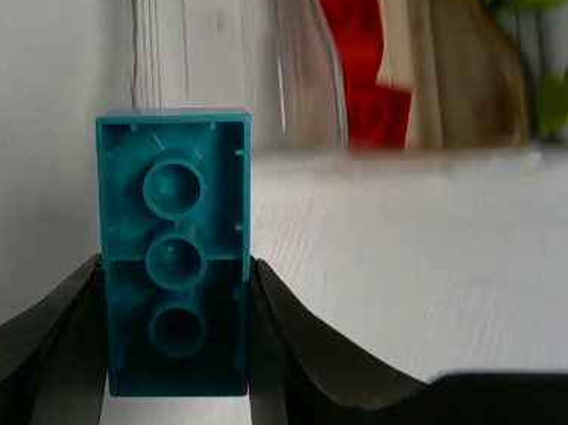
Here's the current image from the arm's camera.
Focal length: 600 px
How wide is the cyan lego, so I know how far to open the claw?
Around 3.2 cm.
how long is the cyan lego actually, not in the image
Around 6.6 cm.
